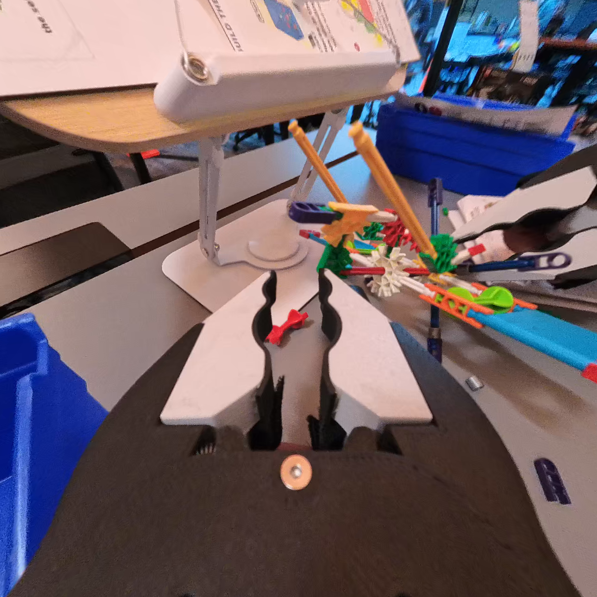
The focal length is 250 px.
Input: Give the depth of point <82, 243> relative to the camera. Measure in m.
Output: 0.308 m
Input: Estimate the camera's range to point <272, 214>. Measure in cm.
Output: 36.2 cm
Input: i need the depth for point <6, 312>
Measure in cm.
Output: 24.3 cm
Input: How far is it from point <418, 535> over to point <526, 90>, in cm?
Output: 192.8 cm
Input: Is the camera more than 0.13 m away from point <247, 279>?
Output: yes
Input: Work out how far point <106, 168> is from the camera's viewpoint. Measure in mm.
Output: 1064 mm
